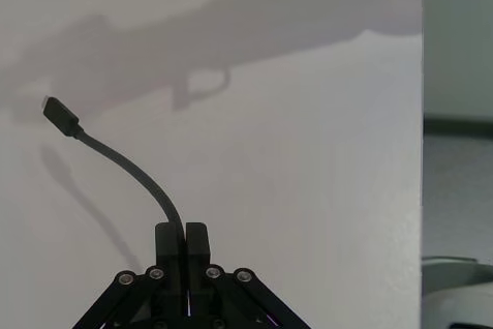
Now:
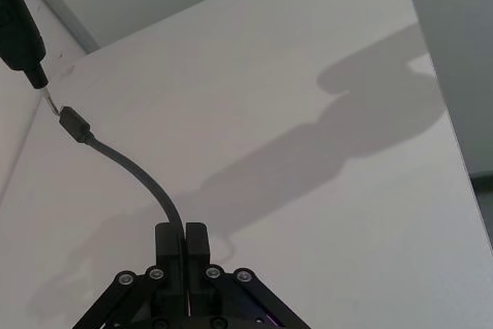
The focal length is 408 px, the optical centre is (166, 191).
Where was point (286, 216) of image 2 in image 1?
[226, 90]
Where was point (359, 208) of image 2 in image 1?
[306, 97]
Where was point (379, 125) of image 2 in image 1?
[352, 14]
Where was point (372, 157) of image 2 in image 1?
[335, 46]
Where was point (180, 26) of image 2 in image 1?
out of view
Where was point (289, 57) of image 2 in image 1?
out of view
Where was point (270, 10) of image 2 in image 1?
out of view
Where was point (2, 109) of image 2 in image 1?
out of view
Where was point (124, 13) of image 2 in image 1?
out of view
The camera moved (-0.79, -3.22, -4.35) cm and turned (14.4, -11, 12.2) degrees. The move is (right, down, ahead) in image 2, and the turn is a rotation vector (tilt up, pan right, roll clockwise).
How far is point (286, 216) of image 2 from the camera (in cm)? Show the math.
In image 1: (226, 90)
Lens distortion: small
Corrected for the turn = (226, 90) rotated by (-14.4, 11, -12.2) degrees = (293, 173)
Shift in y = 173 − 216 = -43 px
Pixels from centre = 173 − 191 = -18 px
Depth = (focal length × move down − pixels from centre × move ahead) ÷ shift = (408 × (-3.22) − (-18) × (-4.35)) ÷ (-43) = (-1313.76 − 78.3) ÷ (-43) = -1392.06 ÷ (-43) = 32.4 cm
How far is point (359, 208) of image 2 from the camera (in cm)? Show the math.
In image 1: (306, 97)
Lens distortion: small
Corrected for the turn = (306, 97) rotated by (-14.4, 11, -12.2) degrees = (380, 160)
Shift in y = 160 − 208 = -48 px
Pixels from centre = 160 − 191 = -31 px
Depth = (focal length × move down − pixels from centre × move ahead) ÷ shift = (408 × (-3.22) − (-31) × (-4.35)) ÷ (-48) = (-1313.76 − 134.85) ÷ (-48) = -1448.61 ÷ (-48) = 30.2 cm
